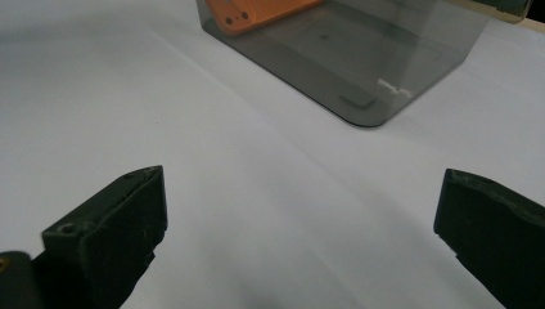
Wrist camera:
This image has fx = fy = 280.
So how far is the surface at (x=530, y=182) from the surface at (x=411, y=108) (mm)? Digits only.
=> 84
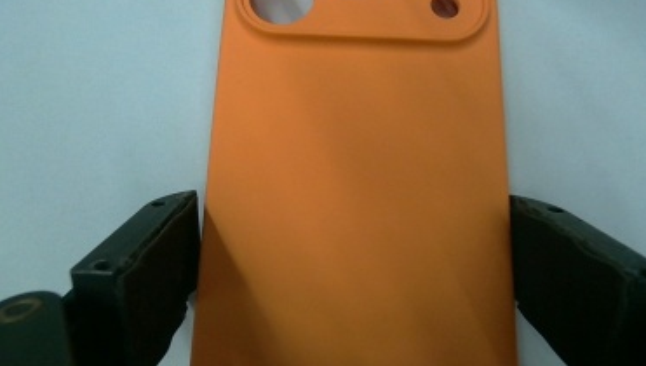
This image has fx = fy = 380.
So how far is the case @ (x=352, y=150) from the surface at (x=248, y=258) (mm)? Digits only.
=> 30
